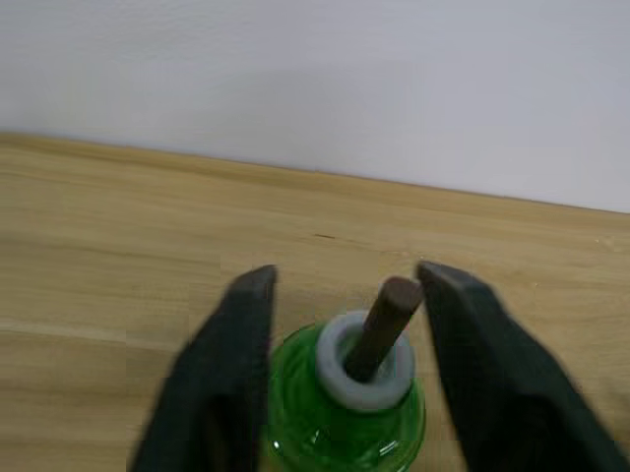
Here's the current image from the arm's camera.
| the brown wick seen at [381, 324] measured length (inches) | 1.0 |
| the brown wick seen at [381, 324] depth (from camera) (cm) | 8.4 |
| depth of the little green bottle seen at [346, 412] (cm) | 8.0 |
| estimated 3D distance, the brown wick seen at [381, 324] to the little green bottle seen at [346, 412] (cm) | 2.0 |
